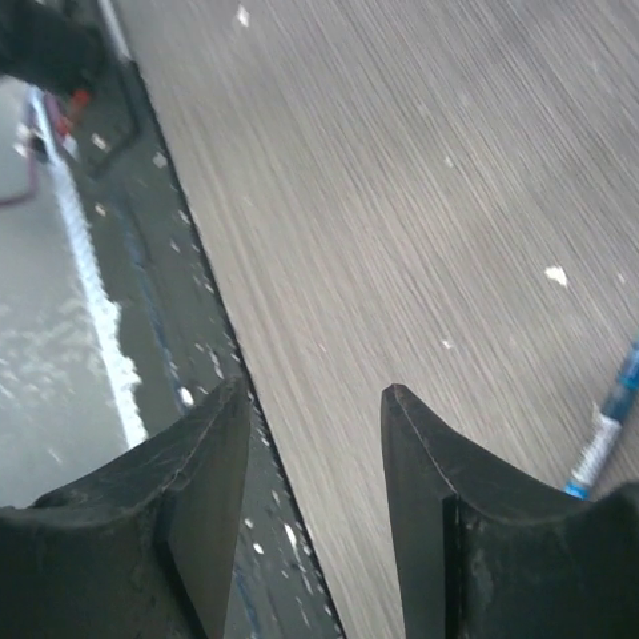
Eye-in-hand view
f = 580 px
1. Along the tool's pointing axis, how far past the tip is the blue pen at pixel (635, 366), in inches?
2.3 in
